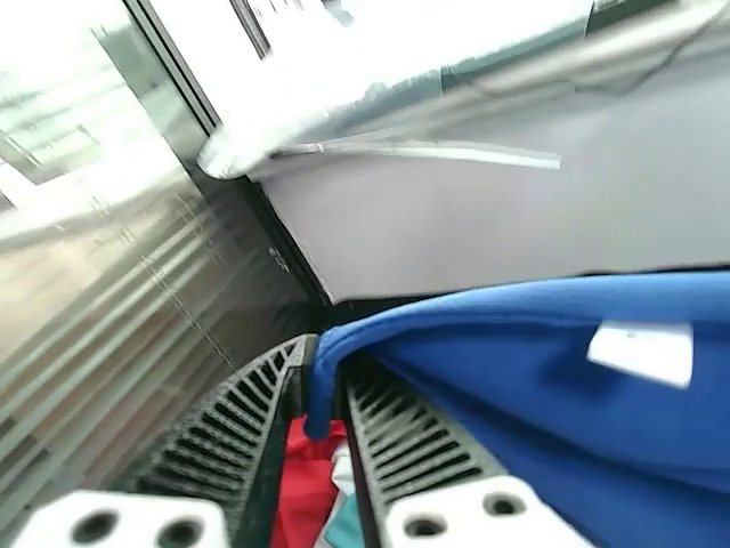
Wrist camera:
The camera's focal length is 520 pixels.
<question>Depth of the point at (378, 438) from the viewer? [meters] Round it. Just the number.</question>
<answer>0.09</answer>
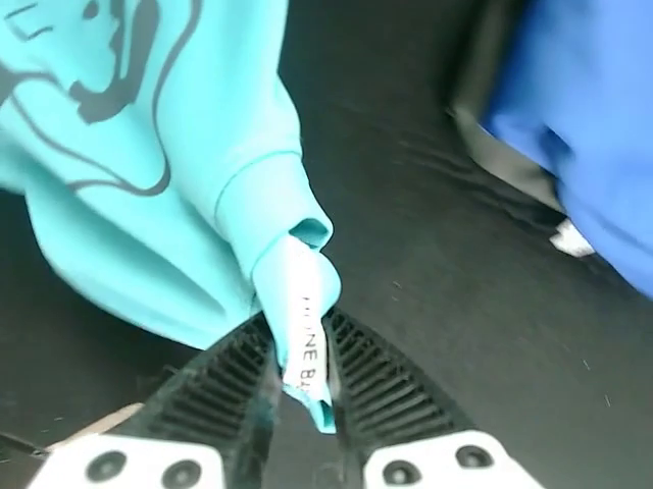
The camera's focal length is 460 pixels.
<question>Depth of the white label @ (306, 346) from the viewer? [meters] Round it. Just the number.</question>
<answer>0.11</answer>
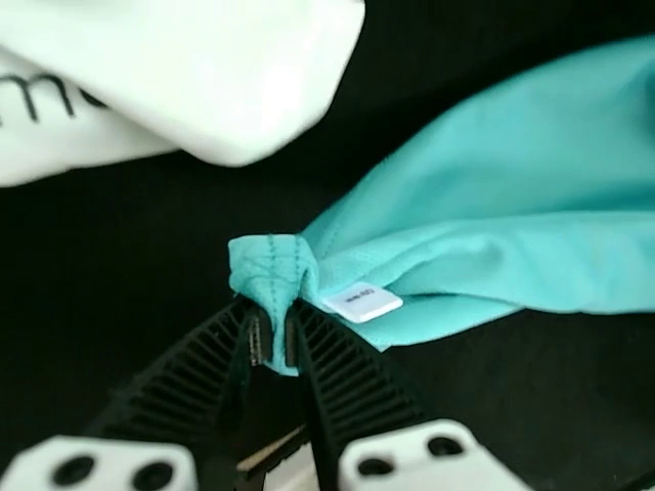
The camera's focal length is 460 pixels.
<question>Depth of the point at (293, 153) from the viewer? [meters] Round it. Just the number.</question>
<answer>0.17</answer>
